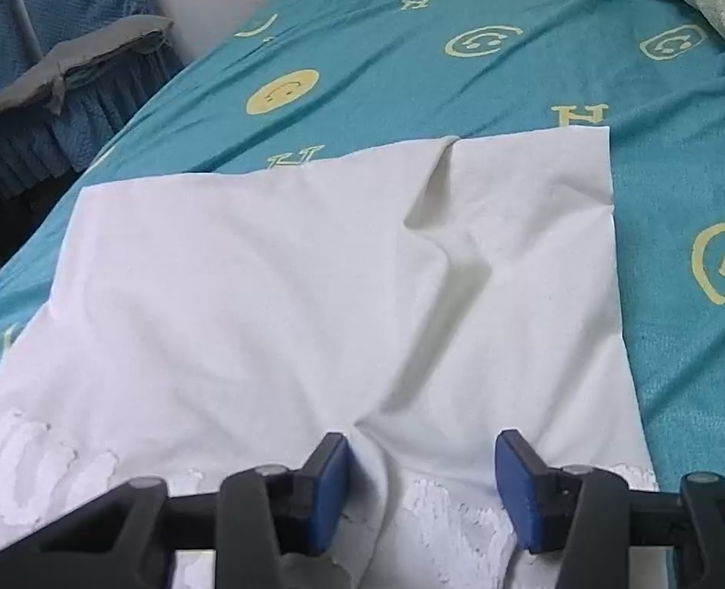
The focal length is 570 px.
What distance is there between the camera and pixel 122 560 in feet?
0.212

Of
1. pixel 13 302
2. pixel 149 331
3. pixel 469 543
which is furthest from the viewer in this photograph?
pixel 13 302

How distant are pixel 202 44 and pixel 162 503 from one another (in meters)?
1.371

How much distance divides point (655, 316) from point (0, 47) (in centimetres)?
162.8

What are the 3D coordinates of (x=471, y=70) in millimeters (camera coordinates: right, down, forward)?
(85, -182, 433)

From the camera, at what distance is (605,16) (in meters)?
0.510

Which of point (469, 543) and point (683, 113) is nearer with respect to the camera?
point (469, 543)

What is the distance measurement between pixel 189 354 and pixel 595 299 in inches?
5.44

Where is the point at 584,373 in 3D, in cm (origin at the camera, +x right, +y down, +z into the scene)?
(6.4, 2.3, 15.6)

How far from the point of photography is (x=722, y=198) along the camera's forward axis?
267 mm

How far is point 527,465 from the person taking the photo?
4.15 inches

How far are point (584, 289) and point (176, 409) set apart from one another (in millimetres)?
139

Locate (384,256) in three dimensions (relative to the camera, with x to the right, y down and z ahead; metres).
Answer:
(0.007, -0.013, 0.198)

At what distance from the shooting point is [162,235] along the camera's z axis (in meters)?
0.265

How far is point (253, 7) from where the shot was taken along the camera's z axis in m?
1.155

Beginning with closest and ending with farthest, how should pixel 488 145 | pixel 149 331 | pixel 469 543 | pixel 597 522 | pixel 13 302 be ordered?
pixel 597 522
pixel 469 543
pixel 149 331
pixel 488 145
pixel 13 302

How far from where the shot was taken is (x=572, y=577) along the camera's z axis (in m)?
0.060

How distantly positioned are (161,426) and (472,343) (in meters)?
0.106

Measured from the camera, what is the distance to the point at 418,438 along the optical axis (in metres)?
0.154

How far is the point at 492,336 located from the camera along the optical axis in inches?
6.70

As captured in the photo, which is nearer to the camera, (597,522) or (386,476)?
(597,522)

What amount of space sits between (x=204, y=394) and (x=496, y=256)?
0.113 meters
